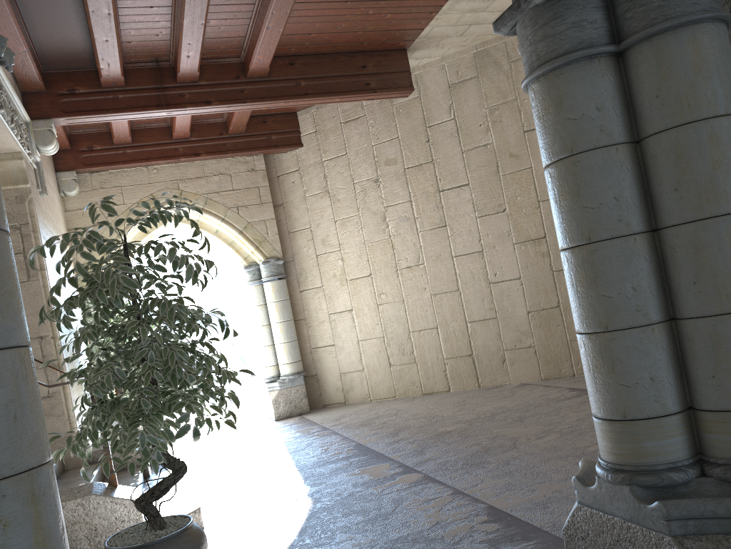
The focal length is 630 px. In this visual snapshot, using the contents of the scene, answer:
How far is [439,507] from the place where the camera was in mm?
3036

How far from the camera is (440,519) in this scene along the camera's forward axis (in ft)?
9.44

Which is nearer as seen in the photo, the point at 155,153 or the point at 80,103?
the point at 80,103

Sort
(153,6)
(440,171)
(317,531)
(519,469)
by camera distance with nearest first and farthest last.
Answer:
(317,531), (519,469), (153,6), (440,171)

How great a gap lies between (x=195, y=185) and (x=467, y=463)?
454 centimetres

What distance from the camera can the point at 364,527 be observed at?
9.75ft

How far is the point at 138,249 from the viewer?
7.90ft

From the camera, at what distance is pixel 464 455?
3.91m

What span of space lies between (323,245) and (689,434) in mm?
5722

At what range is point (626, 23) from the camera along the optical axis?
1.58 m

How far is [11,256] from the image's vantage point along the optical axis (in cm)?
126

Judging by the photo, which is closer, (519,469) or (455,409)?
(519,469)

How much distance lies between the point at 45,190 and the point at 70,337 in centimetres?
116

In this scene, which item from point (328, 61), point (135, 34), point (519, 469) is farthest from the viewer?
point (328, 61)

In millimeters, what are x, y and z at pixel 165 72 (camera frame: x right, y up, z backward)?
(-1651, 1913, -5234)

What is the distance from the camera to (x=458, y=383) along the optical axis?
6.52 meters

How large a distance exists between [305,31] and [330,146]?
72.6 inches

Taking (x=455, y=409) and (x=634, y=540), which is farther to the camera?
(x=455, y=409)

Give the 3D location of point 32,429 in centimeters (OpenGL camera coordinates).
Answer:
(-64, -24, -121)

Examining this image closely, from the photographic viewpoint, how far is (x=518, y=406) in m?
5.12

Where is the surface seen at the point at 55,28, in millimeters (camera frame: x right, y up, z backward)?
(-2137, 1898, -4357)

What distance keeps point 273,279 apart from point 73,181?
2.24m

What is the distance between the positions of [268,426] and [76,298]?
4.59 meters
